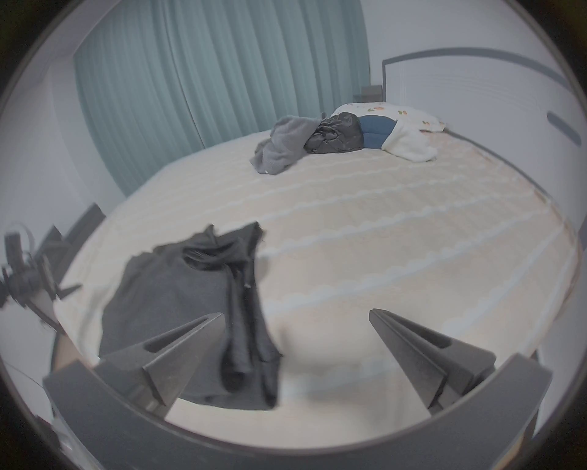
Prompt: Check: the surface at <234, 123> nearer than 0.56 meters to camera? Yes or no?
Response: No.

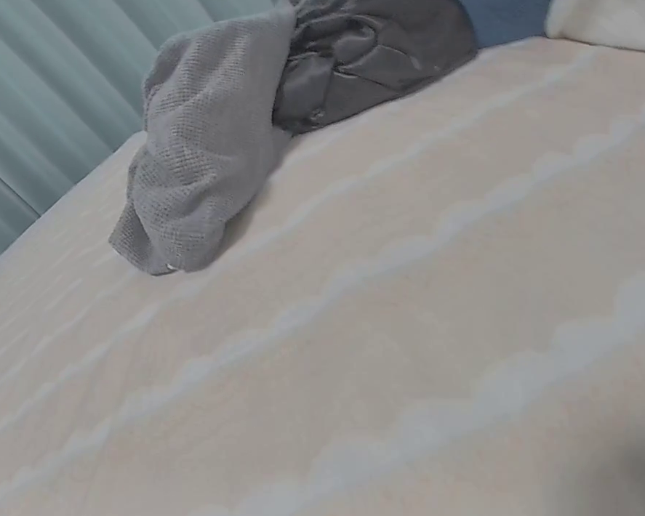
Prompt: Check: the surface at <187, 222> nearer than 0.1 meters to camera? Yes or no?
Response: No.

